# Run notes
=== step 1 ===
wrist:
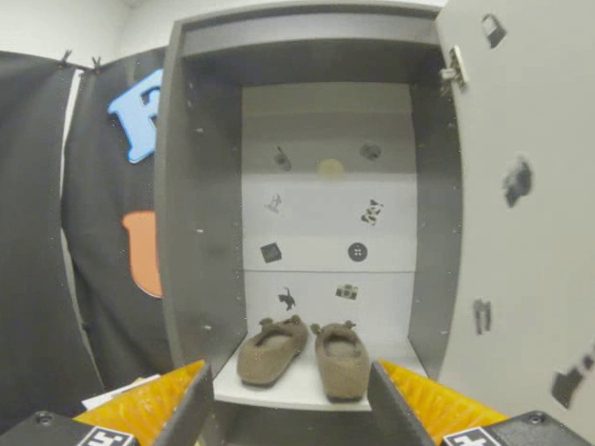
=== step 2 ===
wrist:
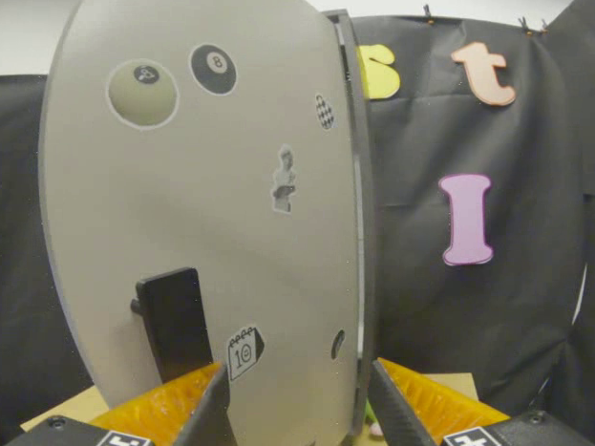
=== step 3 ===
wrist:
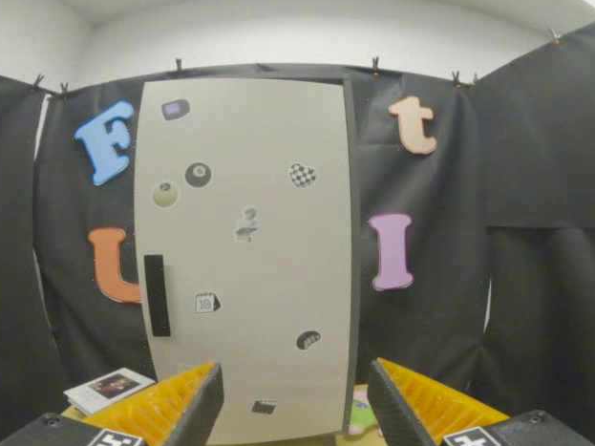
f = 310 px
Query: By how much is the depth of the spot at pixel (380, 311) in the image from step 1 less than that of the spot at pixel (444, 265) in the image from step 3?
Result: 52.4 cm
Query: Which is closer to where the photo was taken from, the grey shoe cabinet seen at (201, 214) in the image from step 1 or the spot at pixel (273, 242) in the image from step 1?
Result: the grey shoe cabinet seen at (201, 214) in the image from step 1
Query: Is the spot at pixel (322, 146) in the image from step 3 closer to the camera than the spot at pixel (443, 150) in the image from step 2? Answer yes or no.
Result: yes
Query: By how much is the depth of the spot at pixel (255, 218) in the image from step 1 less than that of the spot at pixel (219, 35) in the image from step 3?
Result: 55.4 cm
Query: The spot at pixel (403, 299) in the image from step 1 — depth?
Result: approx. 62.8 cm
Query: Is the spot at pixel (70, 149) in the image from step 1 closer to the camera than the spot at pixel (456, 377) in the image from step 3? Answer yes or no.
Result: yes
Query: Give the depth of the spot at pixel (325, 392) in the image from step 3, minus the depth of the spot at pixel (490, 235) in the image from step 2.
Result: -33.1 cm
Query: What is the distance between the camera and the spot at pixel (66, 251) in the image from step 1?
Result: approx. 90.0 cm
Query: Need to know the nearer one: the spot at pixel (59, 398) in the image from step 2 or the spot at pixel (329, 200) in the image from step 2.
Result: the spot at pixel (329, 200) in the image from step 2
